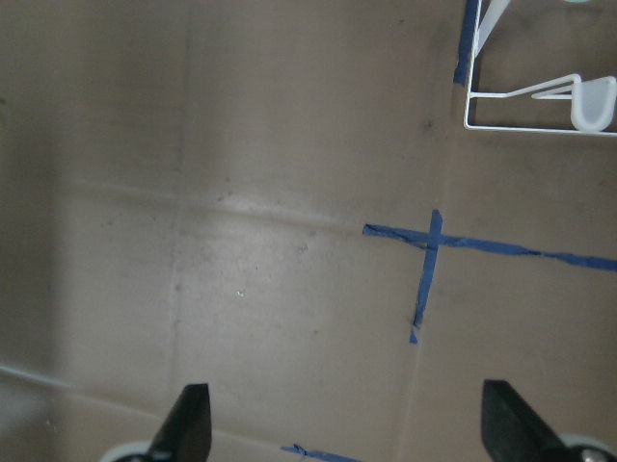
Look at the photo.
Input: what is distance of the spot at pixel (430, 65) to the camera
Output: The camera is 15.1 in from the spot at pixel (430, 65).
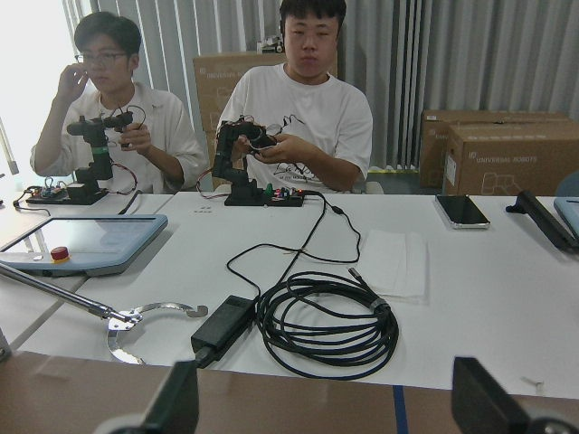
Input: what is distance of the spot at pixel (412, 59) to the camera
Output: The camera is 117.0 in from the spot at pixel (412, 59).
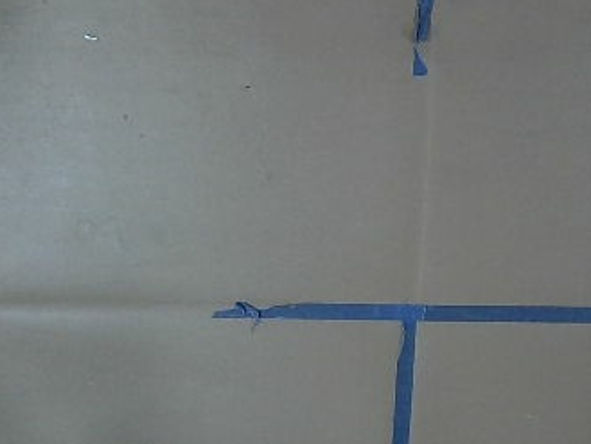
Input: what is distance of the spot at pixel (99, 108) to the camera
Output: The camera is 17.8 in from the spot at pixel (99, 108).
